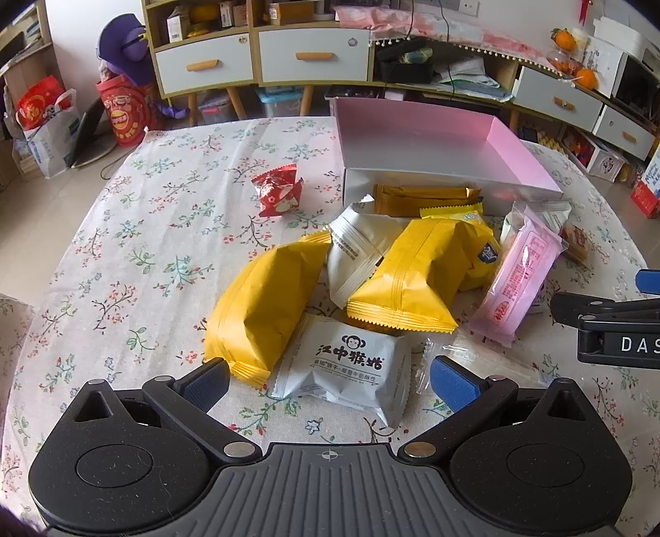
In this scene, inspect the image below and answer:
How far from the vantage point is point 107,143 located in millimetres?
1083

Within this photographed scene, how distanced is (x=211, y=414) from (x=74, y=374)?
142 millimetres

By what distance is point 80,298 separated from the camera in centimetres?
23.4

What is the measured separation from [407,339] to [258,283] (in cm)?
10.5

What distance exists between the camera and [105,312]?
0.741 ft

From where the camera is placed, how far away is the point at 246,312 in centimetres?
16.9

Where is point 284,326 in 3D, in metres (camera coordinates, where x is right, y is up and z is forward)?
(-0.029, -0.025, 0.187)

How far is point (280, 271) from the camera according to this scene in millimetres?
195

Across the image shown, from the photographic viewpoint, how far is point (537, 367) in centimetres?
19.5

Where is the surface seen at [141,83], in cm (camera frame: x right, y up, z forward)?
(-75.1, 79.8, 84.8)

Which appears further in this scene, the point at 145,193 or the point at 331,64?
the point at 331,64

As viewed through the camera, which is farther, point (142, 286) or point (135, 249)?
point (135, 249)

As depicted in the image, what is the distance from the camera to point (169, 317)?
22.5 centimetres

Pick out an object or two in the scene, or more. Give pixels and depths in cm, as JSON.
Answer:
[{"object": "pink packet", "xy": [522, 277], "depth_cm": 18.9}, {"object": "red packet", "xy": [279, 190], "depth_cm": 27.1}, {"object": "empty pink box", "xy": [421, 136], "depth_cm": 39.1}, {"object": "white monkey-logo packet", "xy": [351, 364], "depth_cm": 18.6}]

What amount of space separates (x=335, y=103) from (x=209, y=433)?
0.401 meters

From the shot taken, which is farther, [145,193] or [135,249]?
[145,193]

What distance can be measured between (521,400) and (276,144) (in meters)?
0.397

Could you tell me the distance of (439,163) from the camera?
350mm
